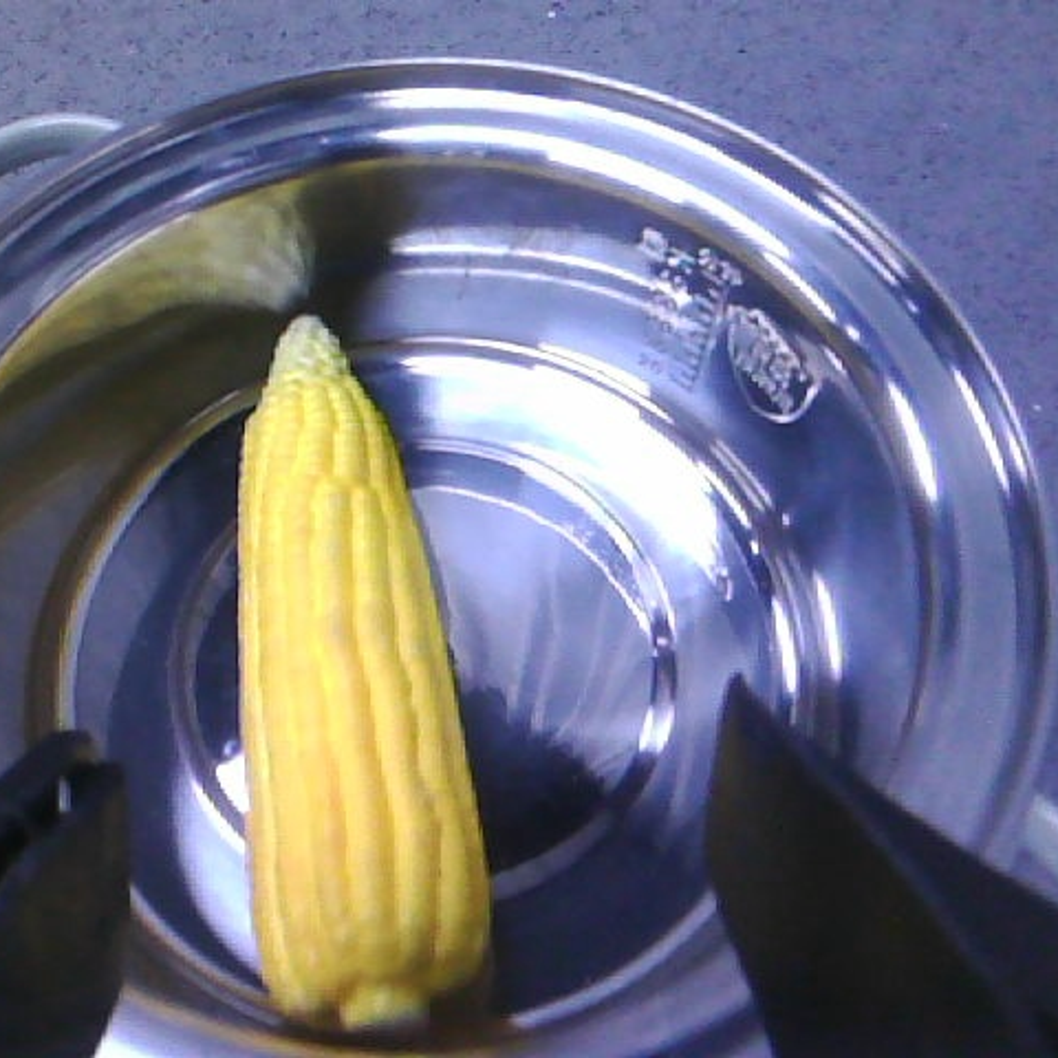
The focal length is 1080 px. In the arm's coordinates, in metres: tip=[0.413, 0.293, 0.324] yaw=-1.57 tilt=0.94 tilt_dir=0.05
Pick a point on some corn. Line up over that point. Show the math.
Corn: at (366, 865)
Going straight down, the gripper lands at: (454, 977)
Offset right in the image ~ -0.015 m
Offset up in the image ~ 0.018 m
Image right, in the arm's axes = (cos(yaw), sin(yaw)) = (cos(-1.57), sin(-1.57)) = (0.001, -1.000)
Image up, in the arm's axes = (-sin(yaw), cos(yaw)) = (1.000, 0.001)
Move = offset right * image right + offset up * image up = -0.015 * (0.001, -1.000) + 0.018 * (1.000, 0.001) = (0.018, 0.015) m
New position = tip + move = (0.413, 0.293) + (0.018, 0.015) = (0.431, 0.308) m
Length of the move = sqrt(0.018**2 + 0.015**2) = 0.023 m
Already lined up (within 0.02 m)? 0.023 >= 0.02, so no
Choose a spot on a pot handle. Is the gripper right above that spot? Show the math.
Pot handle: at (1, 153)
Going straight down, the gripper lands at: (454, 977)
Offset right in the image ~ -0.105 m
Offset up in the image ~ 0.188 m
Image right, in the arm's axes = (cos(yaw), sin(yaw)) = (cos(-1.57), sin(-1.57)) = (0.001, -1.000)
Image up, in the arm's axes = (-sin(yaw), cos(yaw)) = (1.000, 0.001)
Move = offset right * image right + offset up * image up = -0.105 * (0.001, -1.000) + 0.188 * (1.000, 0.001) = (0.188, 0.105) m
New position = tip + move = (0.413, 0.293) + (0.188, 0.105) = (0.601, 0.398) m
Length of the move = sqrt(0.188**2 + 0.105**2) = 0.215 m
Lined up (within 0.02 m)? 0.215 >= 0.02, so no
